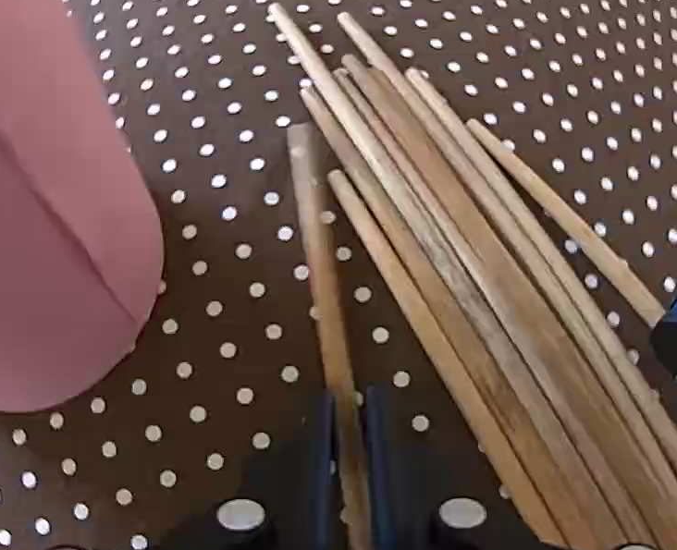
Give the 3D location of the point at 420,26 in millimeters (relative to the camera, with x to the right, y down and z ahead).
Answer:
(29, -88, 187)

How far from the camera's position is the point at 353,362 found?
13.5cm

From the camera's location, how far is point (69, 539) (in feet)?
0.38

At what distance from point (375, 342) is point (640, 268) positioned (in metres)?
0.08

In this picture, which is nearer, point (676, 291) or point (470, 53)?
point (676, 291)

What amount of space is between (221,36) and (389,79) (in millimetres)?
61

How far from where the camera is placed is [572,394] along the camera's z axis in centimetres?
12.8

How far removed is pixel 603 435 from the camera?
0.401ft

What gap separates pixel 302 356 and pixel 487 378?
0.04 meters

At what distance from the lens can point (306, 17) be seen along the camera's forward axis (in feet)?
0.61

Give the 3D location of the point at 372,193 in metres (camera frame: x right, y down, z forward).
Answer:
(0.009, -0.022, 0.152)

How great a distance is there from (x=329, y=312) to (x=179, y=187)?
57 millimetres

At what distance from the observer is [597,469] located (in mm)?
118

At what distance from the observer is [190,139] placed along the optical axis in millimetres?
162

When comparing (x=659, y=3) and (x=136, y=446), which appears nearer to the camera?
(x=136, y=446)

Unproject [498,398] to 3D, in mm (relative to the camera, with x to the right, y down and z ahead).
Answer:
(37, 29, 128)

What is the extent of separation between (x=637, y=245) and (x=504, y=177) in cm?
4.5

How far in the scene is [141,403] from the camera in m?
0.13

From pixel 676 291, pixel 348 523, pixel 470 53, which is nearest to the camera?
pixel 348 523

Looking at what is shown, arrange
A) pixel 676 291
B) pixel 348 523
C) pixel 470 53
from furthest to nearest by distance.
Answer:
pixel 470 53, pixel 676 291, pixel 348 523

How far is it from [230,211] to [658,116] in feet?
0.49

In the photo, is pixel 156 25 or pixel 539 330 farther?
pixel 156 25

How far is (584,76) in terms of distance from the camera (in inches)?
7.03
